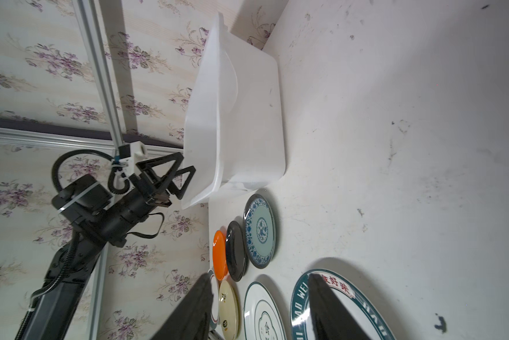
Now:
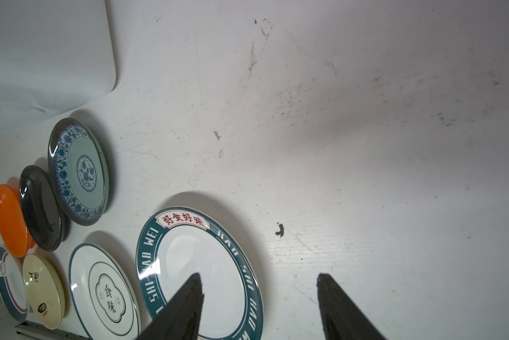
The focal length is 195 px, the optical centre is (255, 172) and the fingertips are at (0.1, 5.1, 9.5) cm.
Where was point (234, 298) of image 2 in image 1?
out of view
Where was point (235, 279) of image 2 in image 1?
out of view
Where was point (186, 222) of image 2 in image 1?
[332, 285]
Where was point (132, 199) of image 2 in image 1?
[289, 255]
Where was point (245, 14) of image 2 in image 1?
[383, 118]
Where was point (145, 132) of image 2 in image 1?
[301, 205]
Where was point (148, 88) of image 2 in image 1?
[305, 174]
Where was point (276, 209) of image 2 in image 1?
[433, 297]
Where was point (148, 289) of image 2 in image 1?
[298, 339]
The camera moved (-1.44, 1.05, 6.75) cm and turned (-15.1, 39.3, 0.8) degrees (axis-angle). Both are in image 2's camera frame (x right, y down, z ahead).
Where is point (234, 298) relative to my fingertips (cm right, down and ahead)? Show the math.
Match in image 1: out of view, so can't triangulate
Depth ~ 22.3 cm
Right of the camera ~ -2.5 cm
Down from the camera ~ 13.5 cm
Offset = (right, down, depth) - fingertips = (-2.5, 13.5, 22.3) - (0.1, 5.1, 9.5) = (-2.6, 8.4, 12.8) cm
Would the fingertips close on that exact spot? no
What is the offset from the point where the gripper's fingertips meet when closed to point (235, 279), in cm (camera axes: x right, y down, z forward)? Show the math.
Match in image 1: out of view, so can't triangulate
Depth ~ 21.8 cm
Right of the camera ~ -2.3 cm
Down from the camera ~ 11.2 cm
Offset = (right, down, depth) - fingertips = (-2.3, 11.2, 21.8) - (0.1, 5.1, 9.5) = (-2.4, 6.1, 12.3) cm
Would the fingertips close on that exact spot? no
